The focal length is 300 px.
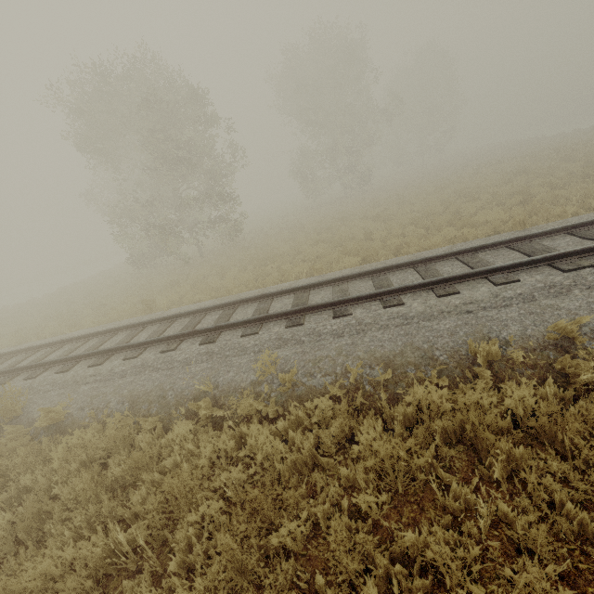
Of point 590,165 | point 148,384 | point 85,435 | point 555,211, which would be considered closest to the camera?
point 85,435

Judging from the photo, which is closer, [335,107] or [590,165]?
[590,165]

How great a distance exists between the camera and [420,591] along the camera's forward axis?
8.24 feet

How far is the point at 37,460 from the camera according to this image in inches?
205

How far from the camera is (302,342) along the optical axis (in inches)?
241

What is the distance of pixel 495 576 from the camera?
8.59 ft

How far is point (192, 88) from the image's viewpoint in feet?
55.1

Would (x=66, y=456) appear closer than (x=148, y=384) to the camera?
Yes

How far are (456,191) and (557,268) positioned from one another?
14.3 m

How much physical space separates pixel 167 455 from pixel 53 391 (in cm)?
497

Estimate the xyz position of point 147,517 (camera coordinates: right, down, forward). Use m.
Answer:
(-1.87, 2.75, 3.70)

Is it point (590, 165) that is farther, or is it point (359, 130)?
point (359, 130)

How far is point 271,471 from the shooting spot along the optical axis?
4004 mm

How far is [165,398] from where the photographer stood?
19.1 ft

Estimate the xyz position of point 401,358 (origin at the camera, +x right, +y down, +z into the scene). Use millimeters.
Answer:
(1739, 1028, 4945)

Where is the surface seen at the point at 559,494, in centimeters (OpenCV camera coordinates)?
(251, 189, 284)

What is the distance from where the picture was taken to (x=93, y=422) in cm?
585

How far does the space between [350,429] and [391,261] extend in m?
6.22

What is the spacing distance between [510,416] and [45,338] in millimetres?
16909

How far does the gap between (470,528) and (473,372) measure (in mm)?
2133

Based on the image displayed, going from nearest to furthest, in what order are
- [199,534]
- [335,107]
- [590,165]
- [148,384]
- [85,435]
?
[199,534] → [85,435] → [148,384] → [590,165] → [335,107]
